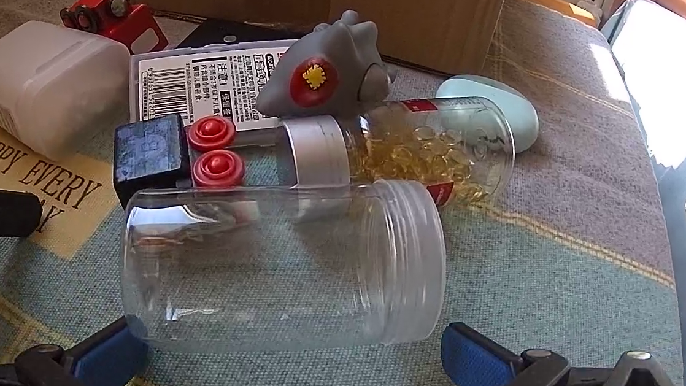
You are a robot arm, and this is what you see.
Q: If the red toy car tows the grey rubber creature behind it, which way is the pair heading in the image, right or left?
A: Left.
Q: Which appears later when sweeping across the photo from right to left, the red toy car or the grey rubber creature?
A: The red toy car.
